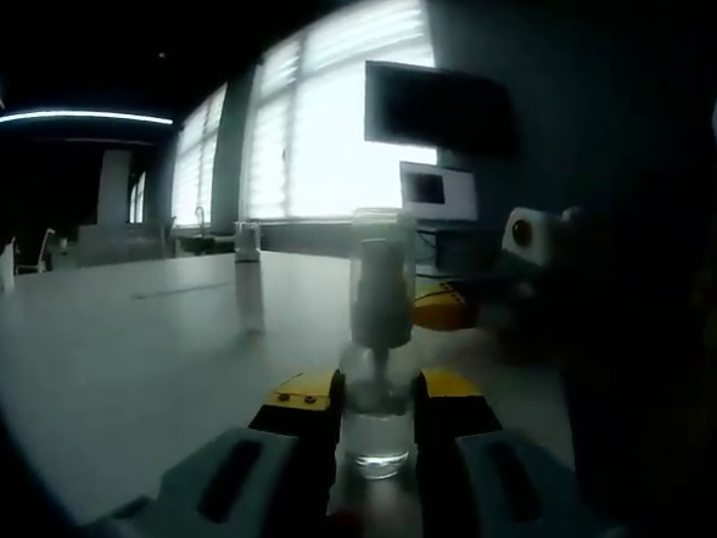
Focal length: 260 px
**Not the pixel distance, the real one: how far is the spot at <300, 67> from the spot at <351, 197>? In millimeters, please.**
1334 mm.

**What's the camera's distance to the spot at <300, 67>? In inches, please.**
64.4 in.

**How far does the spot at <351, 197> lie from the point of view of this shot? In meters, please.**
1.506 m.

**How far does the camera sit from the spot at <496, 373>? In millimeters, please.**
183 mm.

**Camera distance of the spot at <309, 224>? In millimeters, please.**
1708 mm.

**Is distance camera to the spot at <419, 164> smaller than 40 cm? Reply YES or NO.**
NO.

